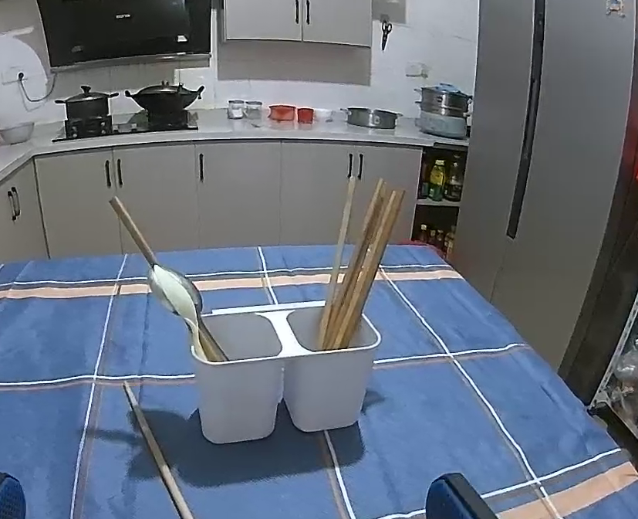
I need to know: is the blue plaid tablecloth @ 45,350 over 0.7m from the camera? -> no
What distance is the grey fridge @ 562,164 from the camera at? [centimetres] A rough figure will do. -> Somewhere near 153cm.
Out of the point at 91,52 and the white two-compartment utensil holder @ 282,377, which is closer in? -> Should be the white two-compartment utensil holder @ 282,377.
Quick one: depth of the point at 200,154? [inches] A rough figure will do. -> It's 85in away.
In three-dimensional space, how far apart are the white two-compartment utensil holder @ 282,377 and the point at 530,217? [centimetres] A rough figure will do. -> Around 163cm, point to point.
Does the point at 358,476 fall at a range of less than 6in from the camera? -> no
